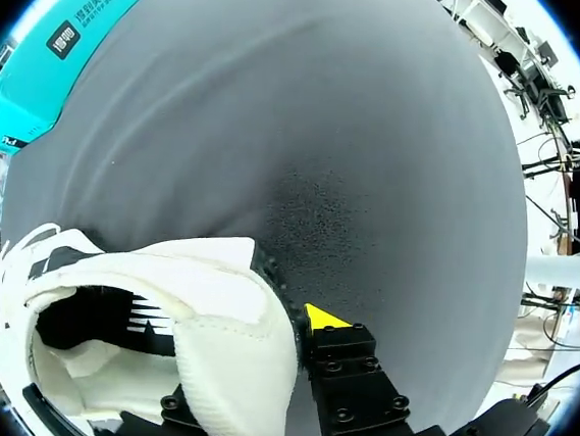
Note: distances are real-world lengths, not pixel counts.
The distance from point (x=226, y=47) to point (x=361, y=232) is 20.7cm.
Looking through the camera, point (x=173, y=148) is about 14.2cm away.
Point (x=412, y=261) sits 14.4cm from the camera.
The camera is separated from point (x=441, y=205) by 14.9cm.
Point (x=226, y=47) has a depth from the camera of 15.4cm.
Point (x=361, y=232) lies at roughly 14.4cm from the camera.
